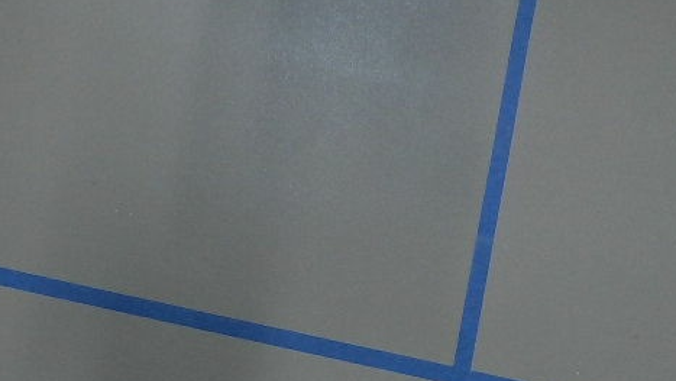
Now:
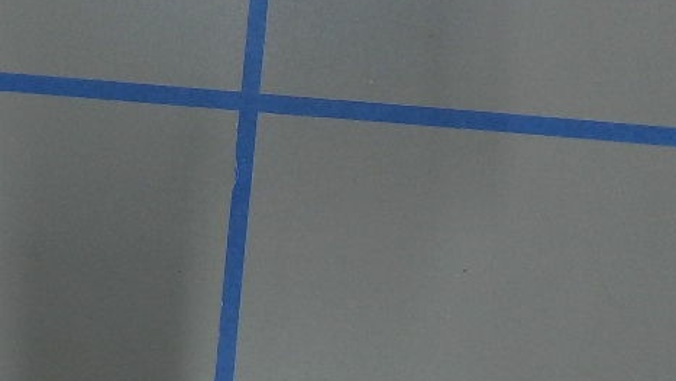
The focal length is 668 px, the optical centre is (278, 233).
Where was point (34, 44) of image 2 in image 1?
[259, 295]
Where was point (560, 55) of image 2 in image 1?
out of view
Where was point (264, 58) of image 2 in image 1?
[478, 337]
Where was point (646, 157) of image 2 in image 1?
out of view
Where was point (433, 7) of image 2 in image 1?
[641, 308]
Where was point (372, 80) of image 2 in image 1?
[579, 371]
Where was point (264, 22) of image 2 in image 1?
[481, 302]
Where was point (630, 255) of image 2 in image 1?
out of view
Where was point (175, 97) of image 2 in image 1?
[389, 364]
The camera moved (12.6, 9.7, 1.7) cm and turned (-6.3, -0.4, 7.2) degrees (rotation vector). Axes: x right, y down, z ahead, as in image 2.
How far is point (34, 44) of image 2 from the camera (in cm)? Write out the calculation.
In image 1: (259, 295)
Lens distortion: small
Without the rotation = (259, 295) rotated by (6.3, 0.4, -7.2) degrees = (267, 223)
Shift in x = 267 - 34 = 233 px
Pixels from centre = 267 - 278 = -11 px
Depth = (focal length × move right - pixels from centre × move ahead) / shift = (668 × 12.6 - (-11) × 1.7) / 233 = (8416.8 - (-18.7)) / 233 = 8435.5 / 233 = 36.2 cm
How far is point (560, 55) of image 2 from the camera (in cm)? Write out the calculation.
In image 1: out of view, so can't triangulate
Depth ≈ 36.1 cm
